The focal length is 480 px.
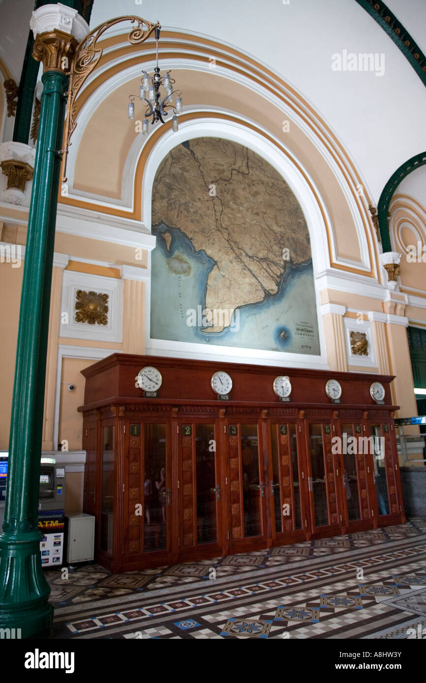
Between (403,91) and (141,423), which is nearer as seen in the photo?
(141,423)

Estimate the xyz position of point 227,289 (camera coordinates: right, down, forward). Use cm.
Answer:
(29, -105, 956)

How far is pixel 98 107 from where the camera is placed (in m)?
8.78

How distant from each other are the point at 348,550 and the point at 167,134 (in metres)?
8.15

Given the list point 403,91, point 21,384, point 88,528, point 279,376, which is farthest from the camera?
point 403,91

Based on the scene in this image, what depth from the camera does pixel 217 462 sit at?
7.16 meters

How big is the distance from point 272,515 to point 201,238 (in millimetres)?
5338

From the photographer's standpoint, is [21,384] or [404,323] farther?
[404,323]

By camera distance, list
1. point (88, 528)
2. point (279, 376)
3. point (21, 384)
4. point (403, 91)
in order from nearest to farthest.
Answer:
point (21, 384)
point (88, 528)
point (279, 376)
point (403, 91)

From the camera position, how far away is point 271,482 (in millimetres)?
7586

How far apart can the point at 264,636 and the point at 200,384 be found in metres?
3.96

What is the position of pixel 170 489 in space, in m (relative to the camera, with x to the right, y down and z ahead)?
(-0.59, 2.06, 6.65)

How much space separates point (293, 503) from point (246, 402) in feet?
6.07

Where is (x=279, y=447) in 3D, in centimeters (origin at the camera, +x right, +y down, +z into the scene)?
(109, 176, 787)

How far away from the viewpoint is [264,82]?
10.7m

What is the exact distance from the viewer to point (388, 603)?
4574mm

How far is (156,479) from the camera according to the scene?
6570 millimetres

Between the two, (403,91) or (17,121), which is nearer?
(17,121)

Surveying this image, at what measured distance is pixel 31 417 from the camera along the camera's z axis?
369 centimetres

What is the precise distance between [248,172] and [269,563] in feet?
26.5

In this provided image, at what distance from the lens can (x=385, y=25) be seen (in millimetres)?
9461

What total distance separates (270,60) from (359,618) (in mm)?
10521

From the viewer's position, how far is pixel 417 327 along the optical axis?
13.2 metres
